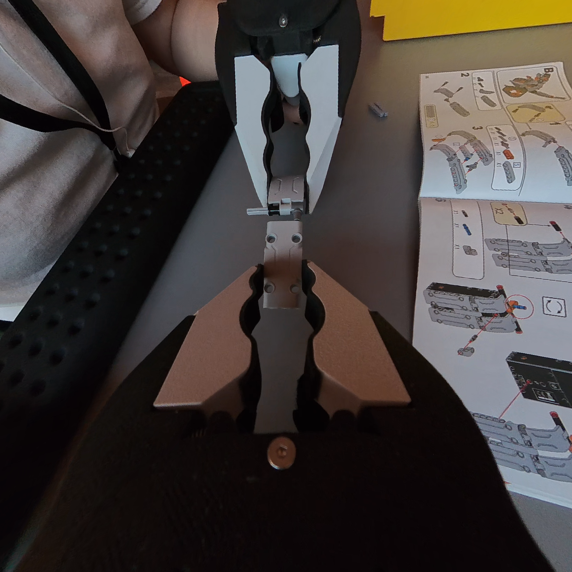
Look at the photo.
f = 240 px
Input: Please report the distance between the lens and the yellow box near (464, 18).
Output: 0.271 m.
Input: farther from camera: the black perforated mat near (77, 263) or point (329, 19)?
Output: The black perforated mat near (77, 263).
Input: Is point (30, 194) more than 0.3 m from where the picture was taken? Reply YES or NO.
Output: NO.
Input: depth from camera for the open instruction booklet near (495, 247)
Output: 0.164 m.
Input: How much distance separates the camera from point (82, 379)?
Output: 0.169 m.
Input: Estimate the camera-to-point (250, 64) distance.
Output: 0.160 m.
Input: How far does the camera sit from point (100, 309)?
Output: 0.184 m.
